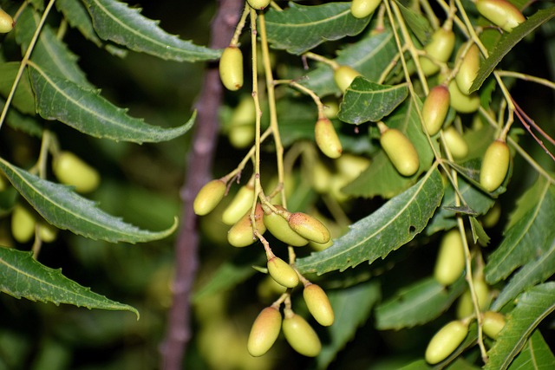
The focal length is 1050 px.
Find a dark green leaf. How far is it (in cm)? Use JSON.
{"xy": [381, 228], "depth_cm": 28.0}
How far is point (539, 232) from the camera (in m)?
0.302
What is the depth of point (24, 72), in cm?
30.5
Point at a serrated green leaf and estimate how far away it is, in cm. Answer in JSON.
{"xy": [94, 112], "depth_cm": 28.5}
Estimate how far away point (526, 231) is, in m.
0.302
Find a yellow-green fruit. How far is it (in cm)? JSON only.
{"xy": [450, 258], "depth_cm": 32.2}
